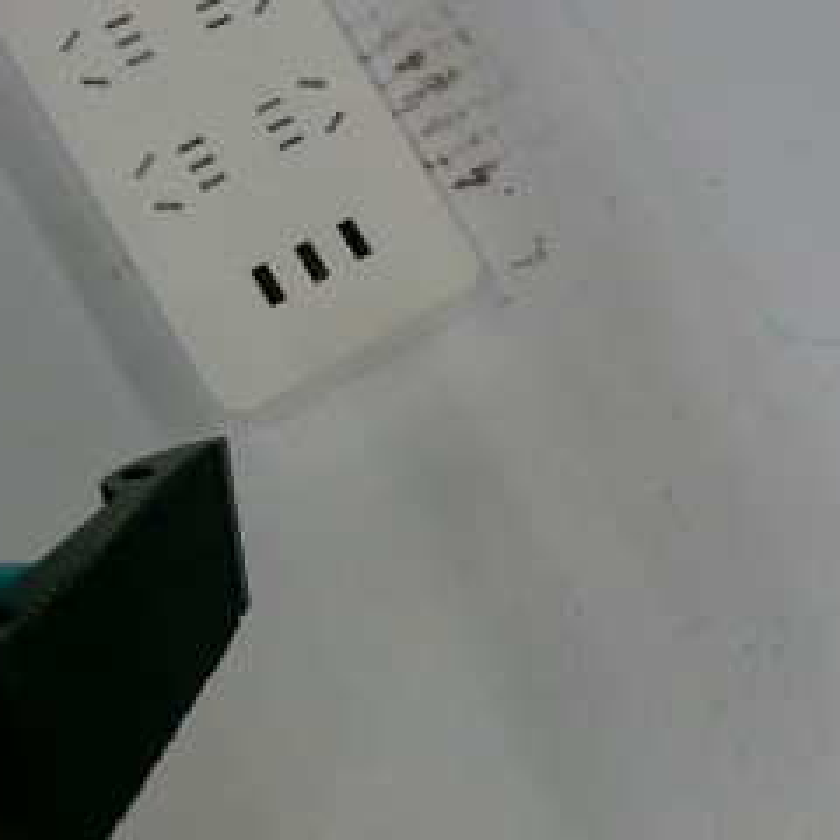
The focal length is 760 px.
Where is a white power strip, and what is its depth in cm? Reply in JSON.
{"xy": [288, 229], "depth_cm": 21.8}
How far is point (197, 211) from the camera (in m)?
0.21
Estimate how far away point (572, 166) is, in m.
0.26
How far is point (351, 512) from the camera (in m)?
0.24
